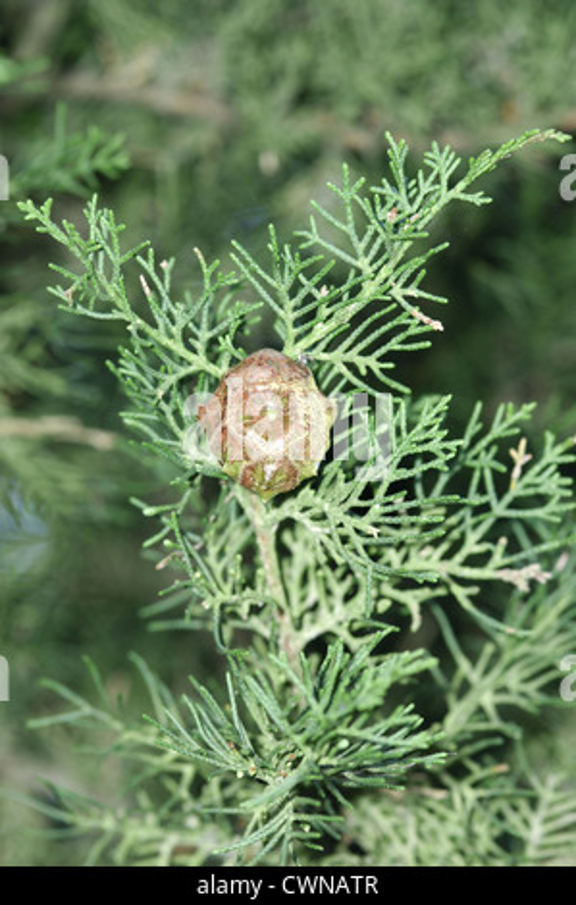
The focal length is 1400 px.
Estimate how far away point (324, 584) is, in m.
0.325
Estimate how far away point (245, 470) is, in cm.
27.7
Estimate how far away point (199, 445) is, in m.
0.292
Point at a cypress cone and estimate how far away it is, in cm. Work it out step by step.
Location: (268, 422)
Edges: (261, 349), (274, 495)
Size in pixels = √((274 - 261)² + (495 - 349)²) = 147 px
Physical size ≈ 2.9 cm
Depth = focal length · physical size / size in pixels = 1400 · 2.9 / 147 = 27.6 cm
